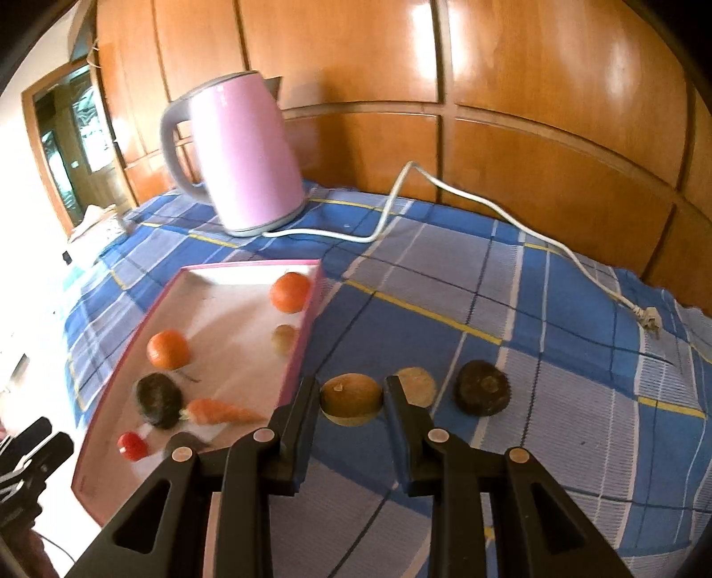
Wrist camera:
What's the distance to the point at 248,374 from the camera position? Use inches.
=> ~8.3 inches
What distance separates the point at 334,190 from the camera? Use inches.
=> ~17.2 inches
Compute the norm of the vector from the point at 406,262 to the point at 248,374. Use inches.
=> ~7.9 inches
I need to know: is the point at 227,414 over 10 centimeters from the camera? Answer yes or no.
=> yes
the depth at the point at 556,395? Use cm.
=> ~17.3 centimeters
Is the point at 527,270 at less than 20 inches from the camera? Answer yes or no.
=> yes
